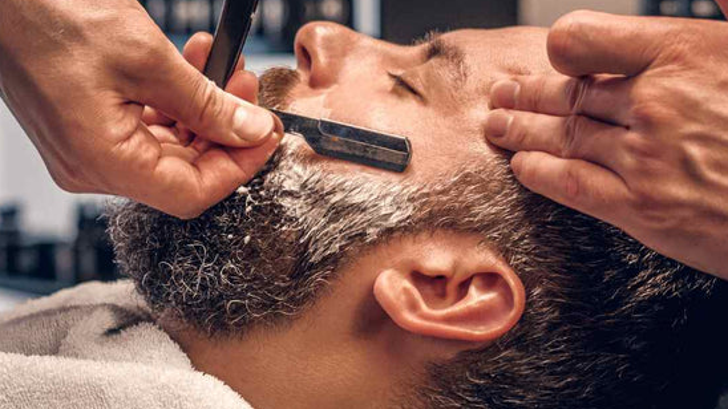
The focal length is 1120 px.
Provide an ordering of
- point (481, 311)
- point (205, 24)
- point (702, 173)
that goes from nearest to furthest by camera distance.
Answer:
point (702, 173) < point (481, 311) < point (205, 24)

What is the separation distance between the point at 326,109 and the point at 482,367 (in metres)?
0.34

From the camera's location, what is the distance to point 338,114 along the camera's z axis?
4.20ft

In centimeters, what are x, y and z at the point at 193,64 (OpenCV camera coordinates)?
(-20, -17, 131)

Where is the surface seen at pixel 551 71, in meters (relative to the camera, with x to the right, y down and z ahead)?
(0.21, -0.15, 1.27)

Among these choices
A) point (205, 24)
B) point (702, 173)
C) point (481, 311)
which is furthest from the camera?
point (205, 24)

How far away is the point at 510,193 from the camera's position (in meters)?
1.20

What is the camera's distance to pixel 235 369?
1249 millimetres

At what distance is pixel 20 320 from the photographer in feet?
4.54

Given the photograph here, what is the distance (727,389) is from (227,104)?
0.65 meters

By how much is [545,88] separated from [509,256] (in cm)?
19

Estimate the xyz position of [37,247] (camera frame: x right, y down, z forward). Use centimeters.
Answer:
(-91, 12, 304)

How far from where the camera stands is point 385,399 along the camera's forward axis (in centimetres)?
121

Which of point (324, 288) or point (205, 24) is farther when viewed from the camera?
point (205, 24)

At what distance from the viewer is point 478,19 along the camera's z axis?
2.51m

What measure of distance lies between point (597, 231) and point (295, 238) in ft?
1.05

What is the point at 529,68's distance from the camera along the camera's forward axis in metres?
1.28

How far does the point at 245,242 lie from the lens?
49.1 inches

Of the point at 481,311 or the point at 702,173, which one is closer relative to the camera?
the point at 702,173

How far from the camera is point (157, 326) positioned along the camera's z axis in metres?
1.30

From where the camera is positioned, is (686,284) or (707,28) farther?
(686,284)

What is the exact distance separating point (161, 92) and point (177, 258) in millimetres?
243

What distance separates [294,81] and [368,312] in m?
0.32
